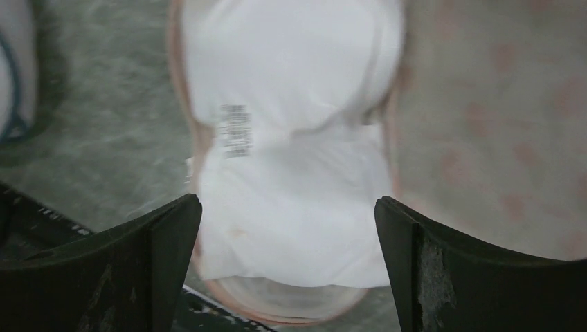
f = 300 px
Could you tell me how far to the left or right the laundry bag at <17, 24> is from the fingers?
left 8.4 in

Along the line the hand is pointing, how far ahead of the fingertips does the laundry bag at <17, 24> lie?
5.9 in

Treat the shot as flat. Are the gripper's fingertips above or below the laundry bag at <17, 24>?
below

